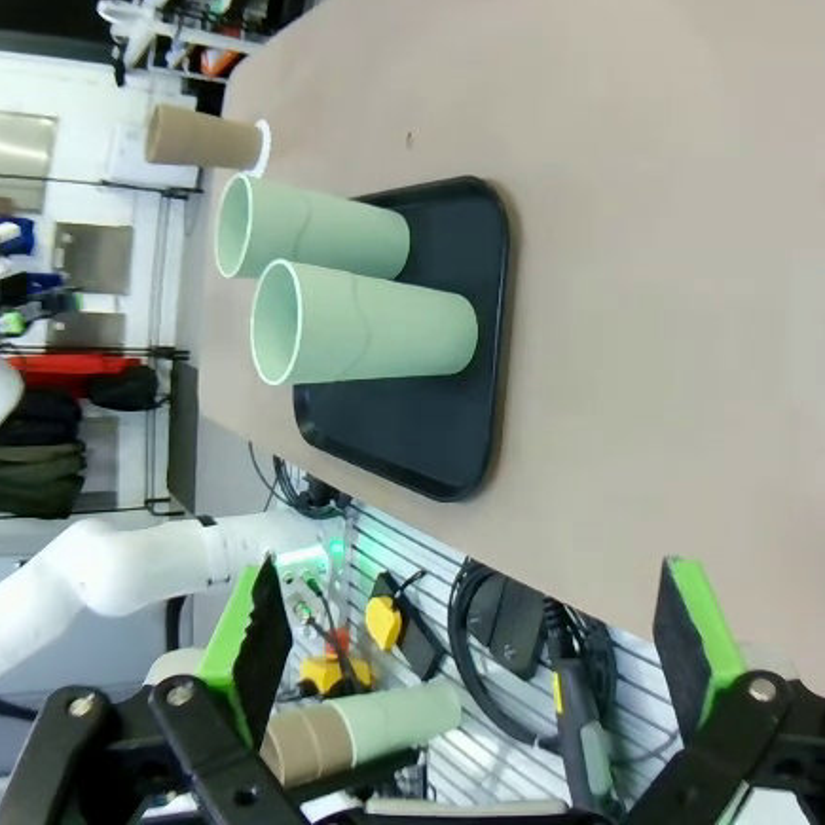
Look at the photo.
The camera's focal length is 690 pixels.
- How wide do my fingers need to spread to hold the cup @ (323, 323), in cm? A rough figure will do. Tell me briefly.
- 7 centimetres, roughly.
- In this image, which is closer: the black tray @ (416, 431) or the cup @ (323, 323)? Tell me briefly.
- Going with the cup.
